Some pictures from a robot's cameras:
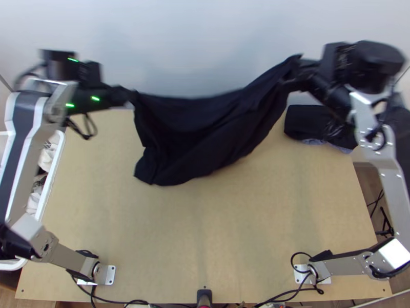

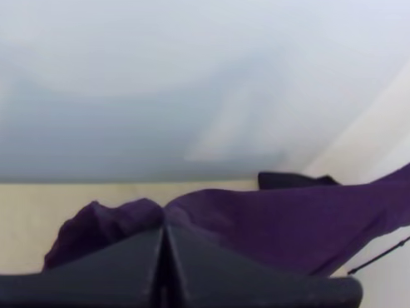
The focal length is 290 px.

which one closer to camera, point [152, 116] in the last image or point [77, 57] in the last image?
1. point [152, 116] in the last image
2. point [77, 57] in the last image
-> 2.
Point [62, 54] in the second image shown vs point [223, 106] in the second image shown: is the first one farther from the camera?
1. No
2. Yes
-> 1.
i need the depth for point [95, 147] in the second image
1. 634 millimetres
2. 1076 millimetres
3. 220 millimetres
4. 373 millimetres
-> 1.
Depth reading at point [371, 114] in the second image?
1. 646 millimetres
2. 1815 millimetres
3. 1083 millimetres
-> 3.
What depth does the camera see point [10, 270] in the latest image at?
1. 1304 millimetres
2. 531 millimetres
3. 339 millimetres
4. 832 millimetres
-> 3.
